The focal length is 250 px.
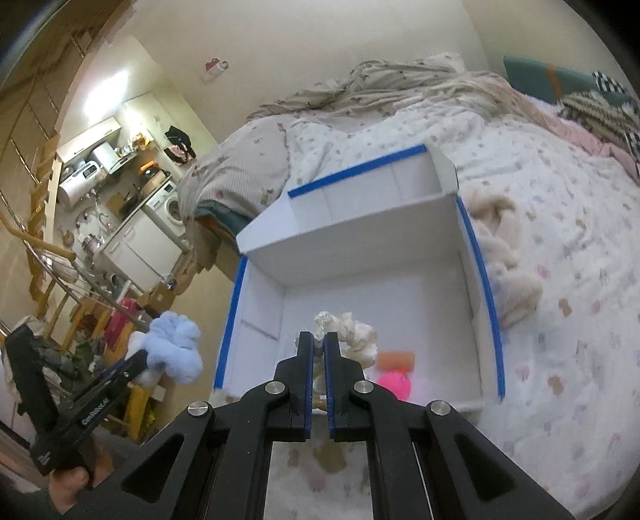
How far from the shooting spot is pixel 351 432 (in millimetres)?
63

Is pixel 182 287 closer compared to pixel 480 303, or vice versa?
pixel 480 303

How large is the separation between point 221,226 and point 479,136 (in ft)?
2.869

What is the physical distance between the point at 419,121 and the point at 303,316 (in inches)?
32.30

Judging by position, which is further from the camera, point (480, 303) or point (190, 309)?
point (190, 309)

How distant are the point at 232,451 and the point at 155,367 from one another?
0.207 metres

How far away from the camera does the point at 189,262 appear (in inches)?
94.70

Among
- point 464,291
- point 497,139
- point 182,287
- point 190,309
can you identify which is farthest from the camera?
point 182,287

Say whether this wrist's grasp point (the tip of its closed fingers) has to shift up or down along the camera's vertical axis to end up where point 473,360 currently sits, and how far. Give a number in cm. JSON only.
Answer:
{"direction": "down", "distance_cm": 6.8}

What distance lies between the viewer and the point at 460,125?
2.028ft

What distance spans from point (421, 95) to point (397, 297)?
1.018 metres

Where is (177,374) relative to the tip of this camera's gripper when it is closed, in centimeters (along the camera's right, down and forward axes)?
(-12.9, 5.2, 5.6)

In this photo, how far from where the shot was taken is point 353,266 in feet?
1.297

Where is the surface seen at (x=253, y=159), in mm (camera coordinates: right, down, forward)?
(-220, -401, 747)

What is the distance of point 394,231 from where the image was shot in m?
0.316

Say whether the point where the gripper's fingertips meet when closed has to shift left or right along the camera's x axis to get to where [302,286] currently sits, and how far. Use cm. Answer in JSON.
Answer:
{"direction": "left", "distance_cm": 3.1}

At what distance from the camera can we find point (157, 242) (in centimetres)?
233.1

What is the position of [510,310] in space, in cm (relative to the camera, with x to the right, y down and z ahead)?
(25.0, 4.2, 24.7)

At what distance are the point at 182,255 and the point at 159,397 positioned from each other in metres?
1.845

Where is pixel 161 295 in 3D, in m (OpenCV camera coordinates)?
(-1.444, 0.167, 1.925)

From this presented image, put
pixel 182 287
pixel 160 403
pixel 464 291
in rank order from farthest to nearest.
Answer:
1. pixel 182 287
2. pixel 160 403
3. pixel 464 291

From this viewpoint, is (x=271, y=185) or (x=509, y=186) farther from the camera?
(x=271, y=185)

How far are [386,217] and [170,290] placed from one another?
2.314 metres

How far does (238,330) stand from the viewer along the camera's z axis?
1.136ft

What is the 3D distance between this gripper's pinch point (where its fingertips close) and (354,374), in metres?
0.044

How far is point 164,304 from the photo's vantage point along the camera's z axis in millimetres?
1930

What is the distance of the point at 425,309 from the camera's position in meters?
0.321
